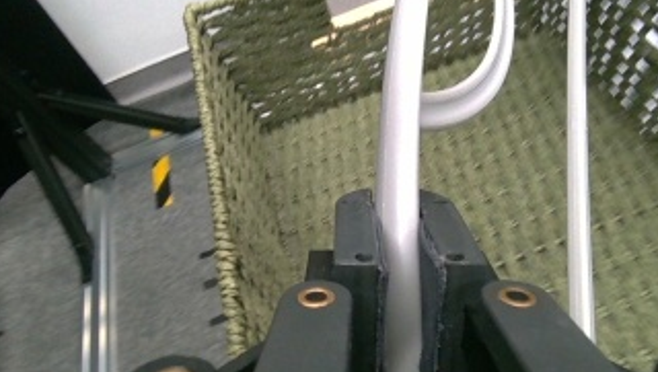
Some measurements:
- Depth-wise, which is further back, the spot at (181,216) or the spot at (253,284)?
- The spot at (181,216) is the farther one.
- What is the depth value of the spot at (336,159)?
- It's 13.1 inches away.
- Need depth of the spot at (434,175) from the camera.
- Maybe 12.1 inches.
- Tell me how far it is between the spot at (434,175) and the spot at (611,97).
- ~5.3 inches
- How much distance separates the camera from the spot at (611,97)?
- Depth: 11.9 inches.
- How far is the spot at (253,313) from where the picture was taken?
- 6.8 inches.
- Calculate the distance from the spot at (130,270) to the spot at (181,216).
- 6.9 inches
